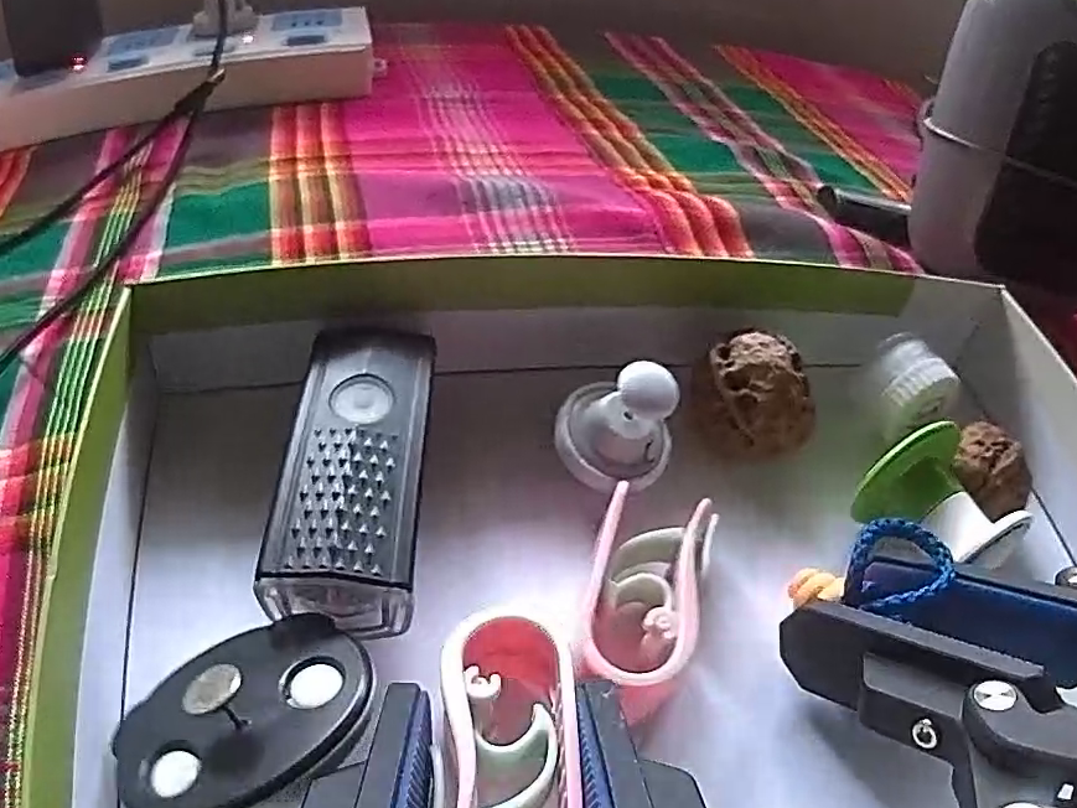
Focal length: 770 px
Give a pixel on a white knob, and its distance along the optical axis in mm. column 616, row 425, 154 millimeters
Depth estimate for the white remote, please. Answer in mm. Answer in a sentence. I can't answer that: there isn't a white remote in the photo.
Locate a pink clip with one point. column 505, row 723
